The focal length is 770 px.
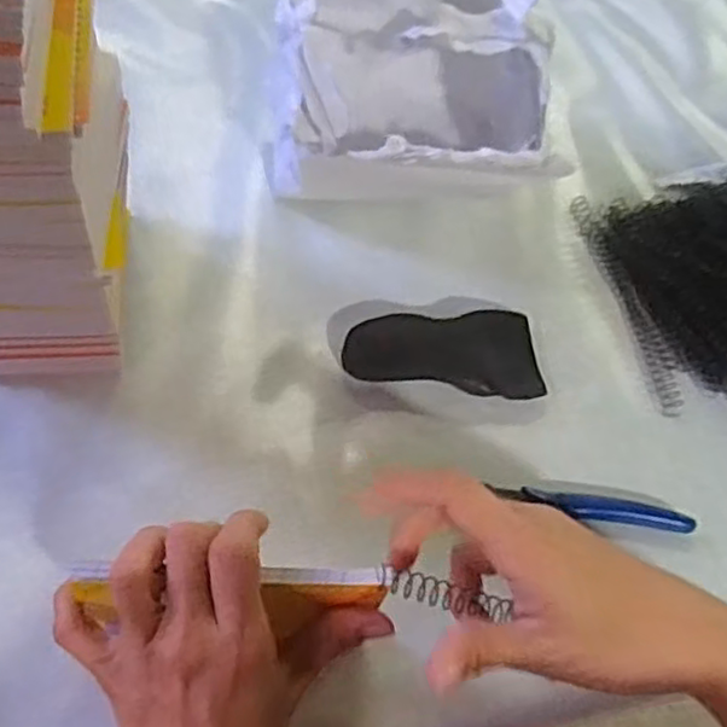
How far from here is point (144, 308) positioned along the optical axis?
472 mm

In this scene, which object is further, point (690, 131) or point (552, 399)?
point (690, 131)

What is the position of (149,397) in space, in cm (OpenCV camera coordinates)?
(-12.6, 2.0, 43.8)

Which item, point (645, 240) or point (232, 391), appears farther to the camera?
point (645, 240)

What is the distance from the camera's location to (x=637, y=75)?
0.676 meters

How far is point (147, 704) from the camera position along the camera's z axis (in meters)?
0.297

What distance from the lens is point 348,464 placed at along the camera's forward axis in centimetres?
42.9

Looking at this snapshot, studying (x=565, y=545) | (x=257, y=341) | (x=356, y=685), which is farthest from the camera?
(x=257, y=341)

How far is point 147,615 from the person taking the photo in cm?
29.6

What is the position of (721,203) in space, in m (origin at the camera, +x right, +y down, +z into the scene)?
(0.237, -0.107, 0.558)

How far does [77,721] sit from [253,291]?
26.7 cm

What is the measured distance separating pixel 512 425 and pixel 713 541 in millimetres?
121

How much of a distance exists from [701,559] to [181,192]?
38.9cm

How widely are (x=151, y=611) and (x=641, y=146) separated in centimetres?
51.6

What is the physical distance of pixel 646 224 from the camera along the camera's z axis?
56.1 cm

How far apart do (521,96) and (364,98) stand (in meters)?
0.112

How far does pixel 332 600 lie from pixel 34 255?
0.710ft

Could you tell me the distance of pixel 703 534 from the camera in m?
0.444

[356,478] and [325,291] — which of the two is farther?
[325,291]

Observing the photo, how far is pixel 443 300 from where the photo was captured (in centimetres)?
50.8

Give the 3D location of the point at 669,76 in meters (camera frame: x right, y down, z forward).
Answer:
(0.250, -0.239, 0.688)

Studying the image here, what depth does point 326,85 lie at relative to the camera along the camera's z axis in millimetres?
455

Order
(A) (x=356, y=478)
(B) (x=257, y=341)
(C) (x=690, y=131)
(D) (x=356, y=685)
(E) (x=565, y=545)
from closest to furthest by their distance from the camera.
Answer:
(E) (x=565, y=545) → (D) (x=356, y=685) → (A) (x=356, y=478) → (B) (x=257, y=341) → (C) (x=690, y=131)
